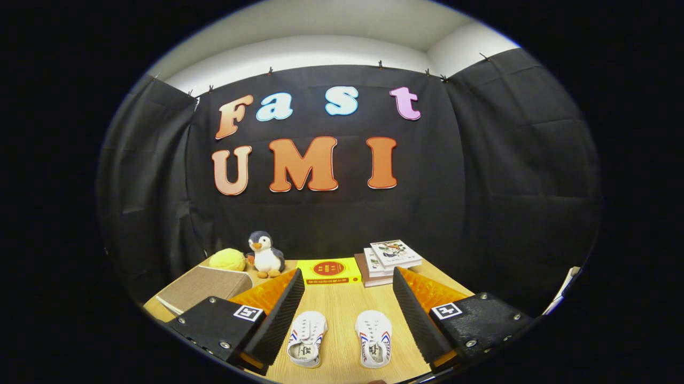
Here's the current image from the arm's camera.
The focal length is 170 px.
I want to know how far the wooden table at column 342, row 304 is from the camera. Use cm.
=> 45.6 cm
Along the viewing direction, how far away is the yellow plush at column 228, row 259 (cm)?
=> 55.7 cm
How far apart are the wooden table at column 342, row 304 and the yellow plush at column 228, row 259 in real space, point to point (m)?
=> 0.489 m
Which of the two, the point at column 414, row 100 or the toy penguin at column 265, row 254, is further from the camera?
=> The point at column 414, row 100
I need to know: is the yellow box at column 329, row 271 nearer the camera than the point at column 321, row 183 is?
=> Yes
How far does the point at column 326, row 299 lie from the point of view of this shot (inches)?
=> 19.0 in
